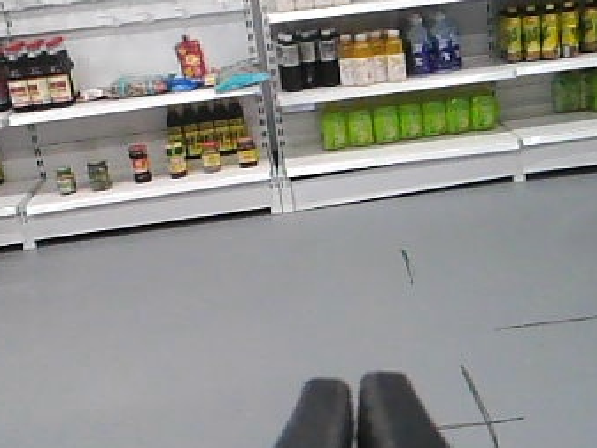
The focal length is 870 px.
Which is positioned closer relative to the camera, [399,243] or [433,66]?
[399,243]

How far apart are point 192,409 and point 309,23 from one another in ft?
5.884

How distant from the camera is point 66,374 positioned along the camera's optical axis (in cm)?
223.3

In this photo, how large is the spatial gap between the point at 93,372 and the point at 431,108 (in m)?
1.729

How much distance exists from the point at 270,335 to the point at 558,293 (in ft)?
2.555

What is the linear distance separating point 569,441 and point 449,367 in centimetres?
38.6

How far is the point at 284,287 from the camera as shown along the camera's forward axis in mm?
2575

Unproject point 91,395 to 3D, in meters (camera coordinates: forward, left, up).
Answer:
(2.111, 0.486, -0.406)

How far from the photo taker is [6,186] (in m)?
3.453

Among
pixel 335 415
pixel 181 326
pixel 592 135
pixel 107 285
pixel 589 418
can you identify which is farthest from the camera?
pixel 592 135

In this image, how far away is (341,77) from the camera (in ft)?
10.640

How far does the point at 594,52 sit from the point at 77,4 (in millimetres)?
1953

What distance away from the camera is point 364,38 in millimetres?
3197

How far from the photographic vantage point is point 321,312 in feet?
7.807

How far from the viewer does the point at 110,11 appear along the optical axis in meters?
3.360

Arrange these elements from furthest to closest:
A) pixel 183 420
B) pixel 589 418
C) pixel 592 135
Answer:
pixel 592 135
pixel 183 420
pixel 589 418

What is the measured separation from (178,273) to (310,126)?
104.2 cm

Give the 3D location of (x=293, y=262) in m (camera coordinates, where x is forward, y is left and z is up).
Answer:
(2.754, 0.016, -0.124)

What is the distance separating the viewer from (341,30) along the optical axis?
10.976 ft

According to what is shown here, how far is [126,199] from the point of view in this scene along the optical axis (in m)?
3.172

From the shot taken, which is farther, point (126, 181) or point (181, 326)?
point (126, 181)

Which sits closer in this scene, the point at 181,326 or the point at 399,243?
the point at 181,326

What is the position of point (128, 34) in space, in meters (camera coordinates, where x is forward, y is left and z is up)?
(3.400, 0.647, 0.725)
